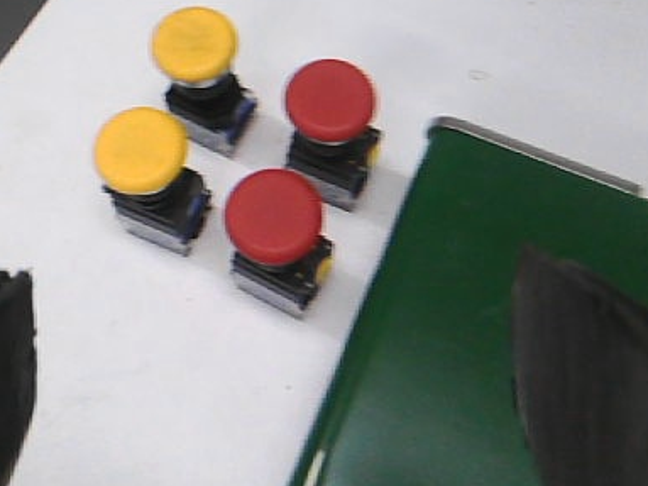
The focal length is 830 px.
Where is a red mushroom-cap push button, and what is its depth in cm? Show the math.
Location: (280, 265)
Edge pixels: (235, 249), (322, 236)
Apparent span = sqrt((322 - 235)^2 + (249 - 236)^2) = 88 px
Physical span: about 3.2 cm
Depth = focal length * physical span / apparent span = 830 * 3.2 / 88 = 30.2 cm
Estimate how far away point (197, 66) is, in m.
0.343
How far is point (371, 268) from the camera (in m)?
0.372
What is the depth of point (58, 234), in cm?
39.1
